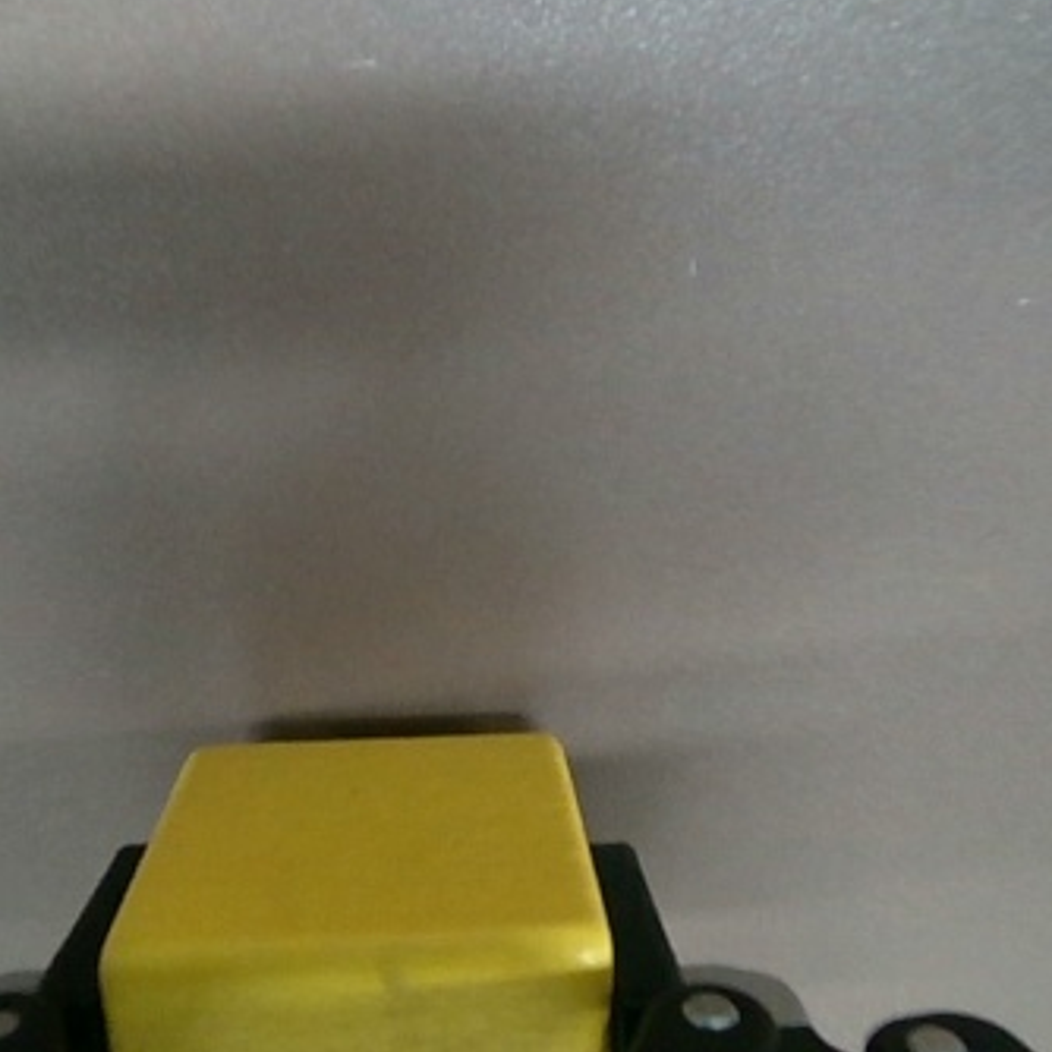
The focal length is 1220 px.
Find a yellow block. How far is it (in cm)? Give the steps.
Location: (357, 965)
Opposite edges: (102, 971), (609, 971)
Apparent size = 609 - 102 = 507 px
Actual size ≈ 4.9 cm
Distance = focal length · actual size / apparent size = 1220 · 4.9 / 507 = 11.8 cm
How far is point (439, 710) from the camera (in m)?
0.166
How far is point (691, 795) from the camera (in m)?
0.170
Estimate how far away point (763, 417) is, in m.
0.154
